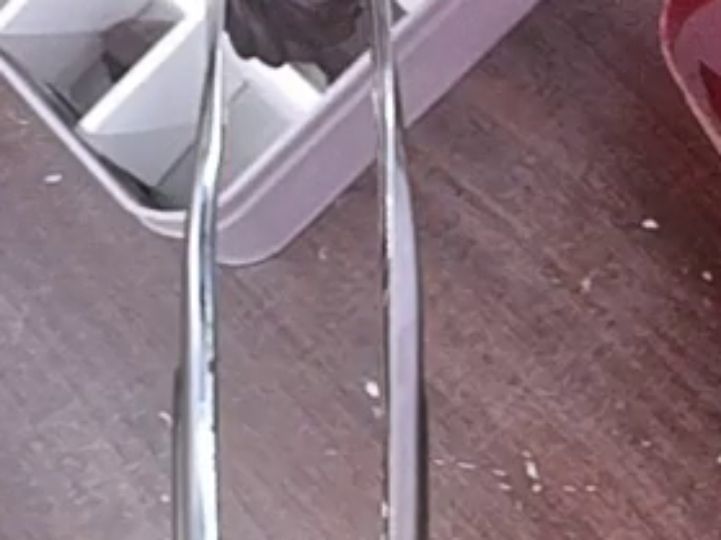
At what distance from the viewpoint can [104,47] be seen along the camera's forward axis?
0.816 ft

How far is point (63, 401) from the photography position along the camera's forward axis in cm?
25.6

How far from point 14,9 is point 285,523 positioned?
163 mm

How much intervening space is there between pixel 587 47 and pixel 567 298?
0.074 m

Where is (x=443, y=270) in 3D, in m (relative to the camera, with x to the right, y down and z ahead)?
(0.023, 0.000, 0.244)

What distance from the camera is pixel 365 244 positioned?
0.817 feet

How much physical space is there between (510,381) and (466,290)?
0.028 m

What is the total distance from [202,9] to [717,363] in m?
0.166

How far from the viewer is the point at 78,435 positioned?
0.253 metres

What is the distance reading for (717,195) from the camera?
23.6cm

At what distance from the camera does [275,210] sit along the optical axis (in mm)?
225

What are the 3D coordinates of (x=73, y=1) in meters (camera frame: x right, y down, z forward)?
(-0.081, -0.077, 0.233)

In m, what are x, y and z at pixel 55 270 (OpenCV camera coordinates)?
(-0.095, 0.000, 0.263)

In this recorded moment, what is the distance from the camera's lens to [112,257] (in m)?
0.261

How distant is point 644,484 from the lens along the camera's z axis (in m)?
0.227

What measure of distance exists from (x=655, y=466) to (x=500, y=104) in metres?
0.111

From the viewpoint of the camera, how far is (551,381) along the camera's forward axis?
0.772 ft

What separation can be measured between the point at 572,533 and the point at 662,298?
6.9 cm
